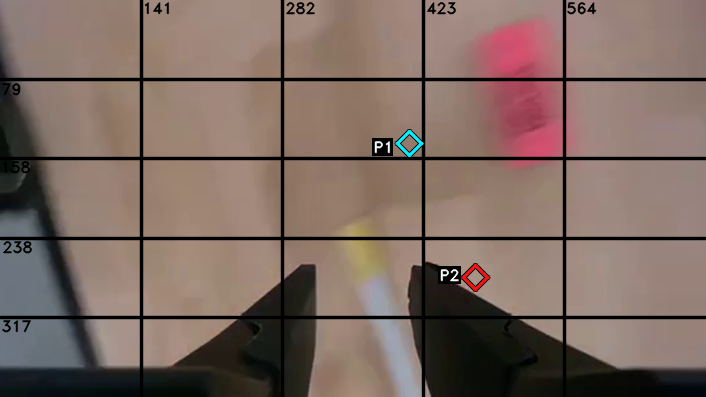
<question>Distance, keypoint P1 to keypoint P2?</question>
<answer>Best guess: 62 mm.</answer>
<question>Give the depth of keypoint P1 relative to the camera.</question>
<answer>172 mm or so.</answer>
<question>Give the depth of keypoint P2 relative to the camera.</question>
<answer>Somewhere near 174 mm.</answer>
